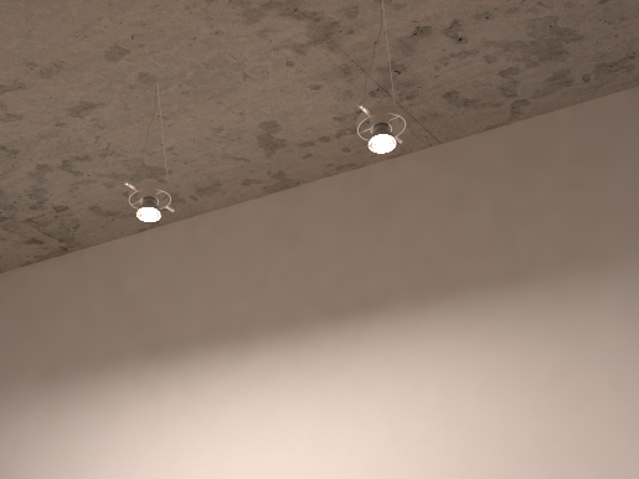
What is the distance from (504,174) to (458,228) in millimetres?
234

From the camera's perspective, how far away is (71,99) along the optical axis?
3.73 metres

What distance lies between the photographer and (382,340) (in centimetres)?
383

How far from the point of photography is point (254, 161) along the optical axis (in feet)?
13.5

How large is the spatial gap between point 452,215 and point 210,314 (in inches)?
41.7

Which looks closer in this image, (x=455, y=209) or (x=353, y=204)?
(x=455, y=209)

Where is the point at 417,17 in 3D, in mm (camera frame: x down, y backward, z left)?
(-626, -3326, -281)

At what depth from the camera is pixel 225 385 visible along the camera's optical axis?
4143 mm

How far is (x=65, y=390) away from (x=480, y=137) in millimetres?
2035

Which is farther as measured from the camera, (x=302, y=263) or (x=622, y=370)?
(x=302, y=263)

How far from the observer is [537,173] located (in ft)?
12.3

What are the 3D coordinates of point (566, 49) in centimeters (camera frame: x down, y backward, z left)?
(-56, -347, -74)

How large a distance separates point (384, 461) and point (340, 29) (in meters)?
1.39

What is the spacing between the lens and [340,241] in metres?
4.09

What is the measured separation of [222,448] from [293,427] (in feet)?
1.06

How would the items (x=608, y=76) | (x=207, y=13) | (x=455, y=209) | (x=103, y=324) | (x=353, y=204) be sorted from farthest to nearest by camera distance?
(x=103, y=324)
(x=353, y=204)
(x=455, y=209)
(x=608, y=76)
(x=207, y=13)

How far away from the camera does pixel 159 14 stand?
331cm

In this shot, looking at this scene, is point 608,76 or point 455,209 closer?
point 608,76

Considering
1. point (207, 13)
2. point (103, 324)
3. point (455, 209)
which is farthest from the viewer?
point (103, 324)

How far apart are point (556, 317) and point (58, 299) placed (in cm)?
231

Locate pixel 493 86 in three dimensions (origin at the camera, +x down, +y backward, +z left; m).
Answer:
(-0.48, -3.65, -0.55)

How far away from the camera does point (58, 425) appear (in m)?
4.56

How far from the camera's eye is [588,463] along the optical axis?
3273 mm
